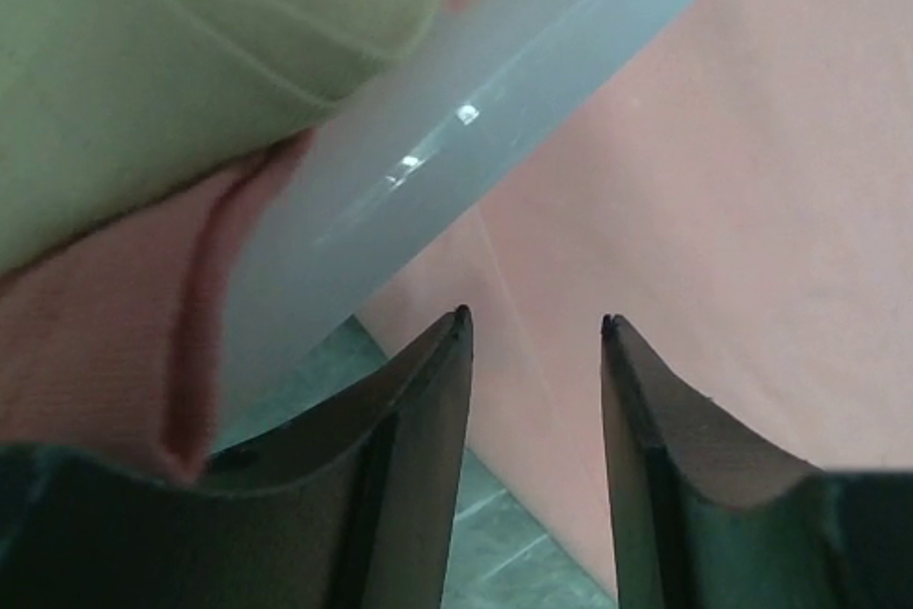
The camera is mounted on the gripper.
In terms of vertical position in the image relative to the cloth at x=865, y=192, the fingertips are further down.
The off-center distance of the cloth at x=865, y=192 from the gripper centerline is 12.9 cm right.
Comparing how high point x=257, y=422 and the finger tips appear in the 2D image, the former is lower.
